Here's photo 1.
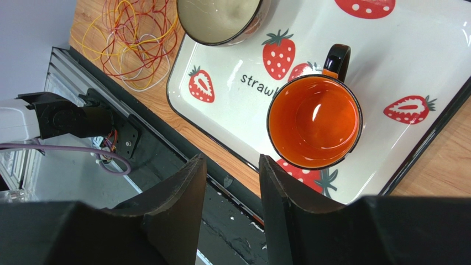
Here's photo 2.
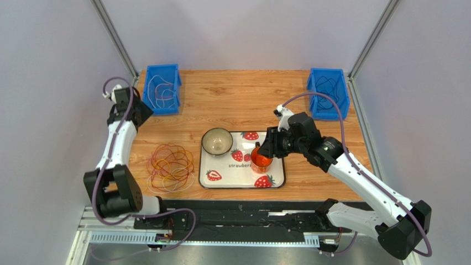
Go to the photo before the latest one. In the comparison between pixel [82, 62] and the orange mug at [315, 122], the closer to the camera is the orange mug at [315, 122].
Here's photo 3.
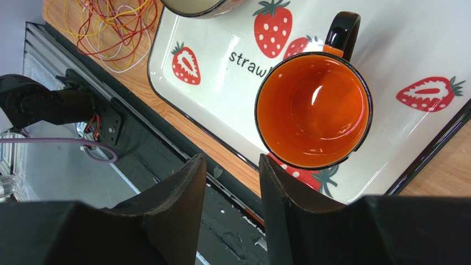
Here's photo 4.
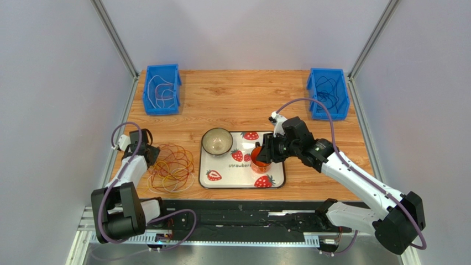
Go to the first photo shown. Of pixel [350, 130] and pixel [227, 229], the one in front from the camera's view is pixel [350, 130].
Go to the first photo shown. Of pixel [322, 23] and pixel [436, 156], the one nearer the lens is pixel [436, 156].
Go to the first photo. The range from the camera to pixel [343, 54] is 21.7 cm.
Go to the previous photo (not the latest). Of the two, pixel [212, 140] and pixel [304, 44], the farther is pixel [212, 140].
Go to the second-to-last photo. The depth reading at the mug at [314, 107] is 25.4 cm.
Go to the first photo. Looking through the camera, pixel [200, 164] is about 12.3 cm away.
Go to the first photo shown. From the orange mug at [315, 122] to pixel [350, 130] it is 4.1 cm.
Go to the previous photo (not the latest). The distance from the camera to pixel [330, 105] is 24.5 cm.
